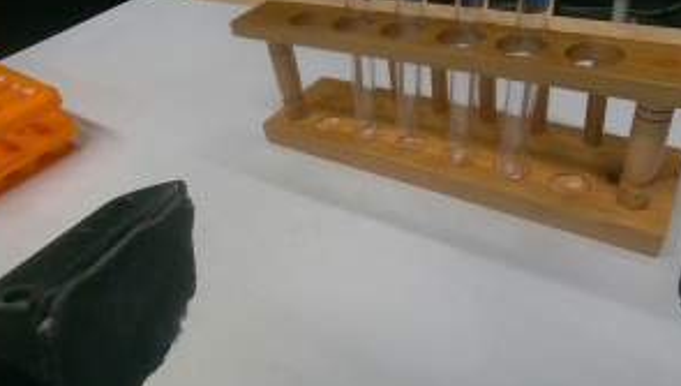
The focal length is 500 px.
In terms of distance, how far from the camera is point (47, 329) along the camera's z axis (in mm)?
60

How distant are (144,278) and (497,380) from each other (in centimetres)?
15.6

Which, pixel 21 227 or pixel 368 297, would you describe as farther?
pixel 21 227

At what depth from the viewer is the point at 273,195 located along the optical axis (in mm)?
300

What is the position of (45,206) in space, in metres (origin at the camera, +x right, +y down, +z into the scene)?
(-0.186, 0.008, 0.334)

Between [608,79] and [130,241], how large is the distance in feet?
0.58

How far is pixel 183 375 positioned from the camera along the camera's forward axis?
220mm

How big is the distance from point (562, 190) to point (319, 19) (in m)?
0.16

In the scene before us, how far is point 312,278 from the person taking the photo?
0.25m

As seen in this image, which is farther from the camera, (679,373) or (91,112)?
(91,112)

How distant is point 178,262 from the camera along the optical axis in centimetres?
8.5

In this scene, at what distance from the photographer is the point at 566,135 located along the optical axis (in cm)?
26.9

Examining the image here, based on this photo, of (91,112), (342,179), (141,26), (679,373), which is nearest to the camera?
(679,373)

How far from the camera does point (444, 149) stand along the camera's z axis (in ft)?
0.92

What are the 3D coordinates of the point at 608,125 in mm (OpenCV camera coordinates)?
(163, -41, 289)

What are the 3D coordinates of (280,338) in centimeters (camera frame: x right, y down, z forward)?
(-2.5, 6.3, 22.4)

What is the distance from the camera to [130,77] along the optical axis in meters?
0.47

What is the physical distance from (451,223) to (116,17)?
519 millimetres

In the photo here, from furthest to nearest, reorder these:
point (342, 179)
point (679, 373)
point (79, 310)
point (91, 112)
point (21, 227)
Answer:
point (91, 112) → point (21, 227) → point (342, 179) → point (679, 373) → point (79, 310)

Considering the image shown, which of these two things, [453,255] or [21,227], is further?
[21,227]

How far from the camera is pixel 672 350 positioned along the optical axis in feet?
0.60

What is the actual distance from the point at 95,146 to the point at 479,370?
31.5 centimetres

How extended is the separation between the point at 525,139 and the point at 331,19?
12.0 centimetres
